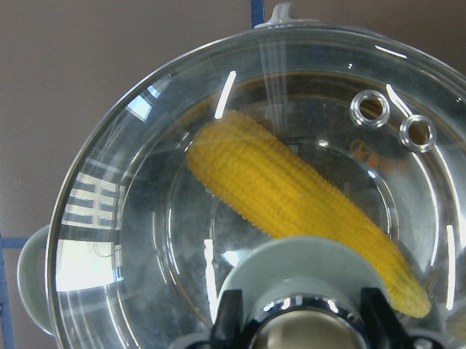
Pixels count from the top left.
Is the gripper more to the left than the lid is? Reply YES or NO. YES
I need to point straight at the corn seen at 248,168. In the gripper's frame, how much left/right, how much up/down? To center the corn seen at 248,168 on the tool axis, the gripper moves 26 millimetres to the left and 52 millimetres up.
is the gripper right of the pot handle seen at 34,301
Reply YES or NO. YES
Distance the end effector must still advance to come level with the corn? About 68 millimetres along the axis.
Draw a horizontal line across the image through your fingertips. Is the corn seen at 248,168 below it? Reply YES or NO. NO.
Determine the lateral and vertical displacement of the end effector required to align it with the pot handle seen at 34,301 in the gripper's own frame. It's 146 millimetres to the left and 23 millimetres down.
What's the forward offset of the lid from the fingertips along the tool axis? 68 millimetres ahead.
